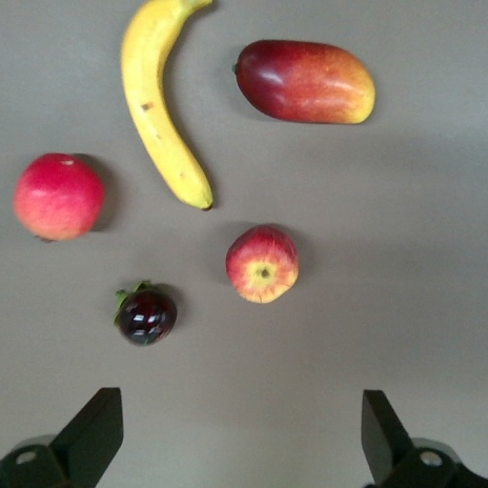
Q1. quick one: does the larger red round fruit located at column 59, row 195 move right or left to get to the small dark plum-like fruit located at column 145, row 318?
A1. right

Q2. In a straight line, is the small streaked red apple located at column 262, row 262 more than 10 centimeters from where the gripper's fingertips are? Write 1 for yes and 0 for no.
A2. 1

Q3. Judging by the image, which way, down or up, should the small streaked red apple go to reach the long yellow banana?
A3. up

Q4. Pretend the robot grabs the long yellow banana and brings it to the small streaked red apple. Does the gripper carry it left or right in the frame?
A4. right

